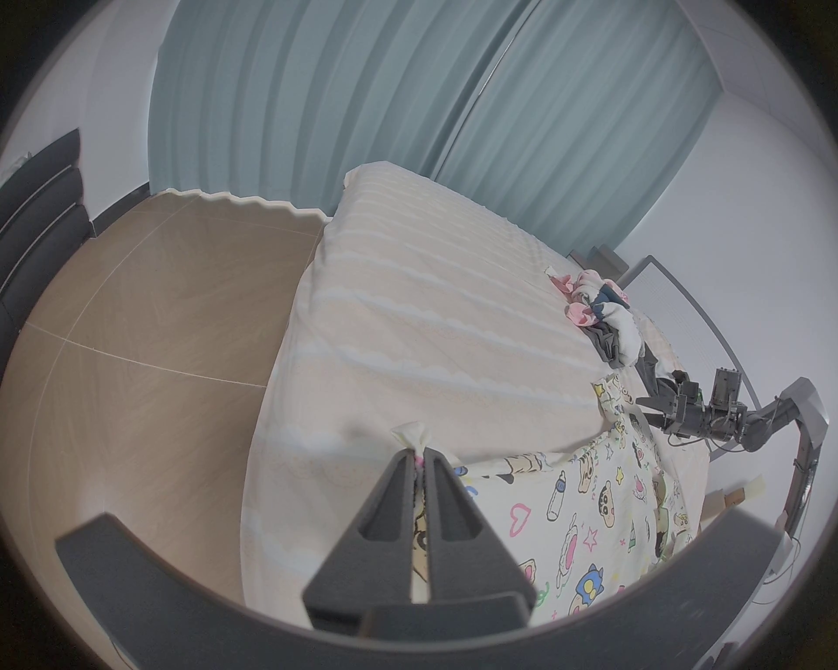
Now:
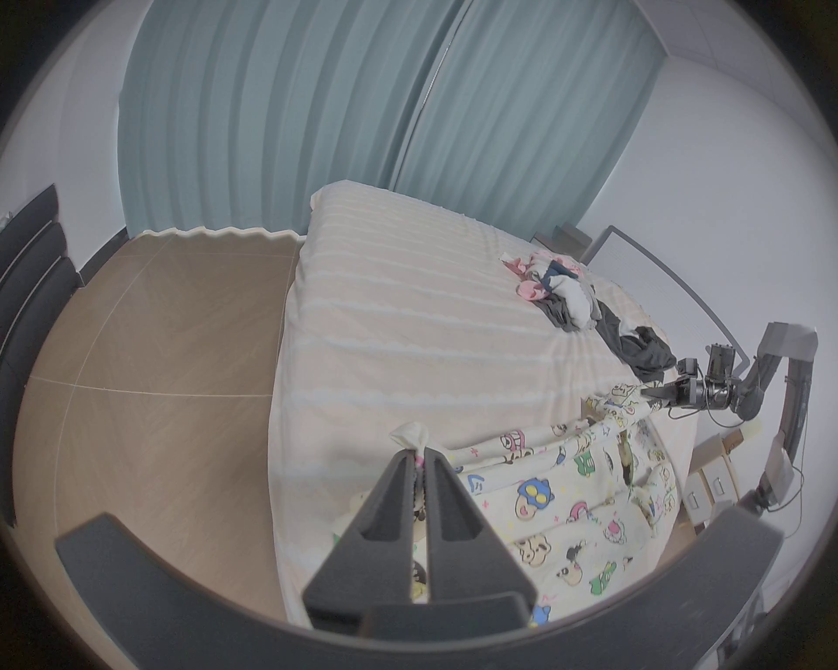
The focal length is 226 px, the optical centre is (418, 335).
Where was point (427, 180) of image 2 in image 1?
[471, 177]
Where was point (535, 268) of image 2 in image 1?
[585, 289]
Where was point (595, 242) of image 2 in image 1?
[631, 270]
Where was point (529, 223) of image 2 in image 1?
[567, 239]
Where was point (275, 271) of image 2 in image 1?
[295, 248]
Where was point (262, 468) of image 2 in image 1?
[246, 470]
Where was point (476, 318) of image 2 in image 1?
[531, 341]
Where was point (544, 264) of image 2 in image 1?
[595, 287]
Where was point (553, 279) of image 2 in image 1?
[606, 306]
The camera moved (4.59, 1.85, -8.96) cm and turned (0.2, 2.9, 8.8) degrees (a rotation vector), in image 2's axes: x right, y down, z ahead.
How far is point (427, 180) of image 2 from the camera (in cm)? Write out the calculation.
Match in image 1: (471, 177)
Lens distortion: too large to triangulate
Estimated depth ~ 118.0 cm
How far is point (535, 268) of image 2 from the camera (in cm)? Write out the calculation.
Match in image 1: (585, 289)
Lens distortion: too large to triangulate
Estimated depth ~ 66.0 cm
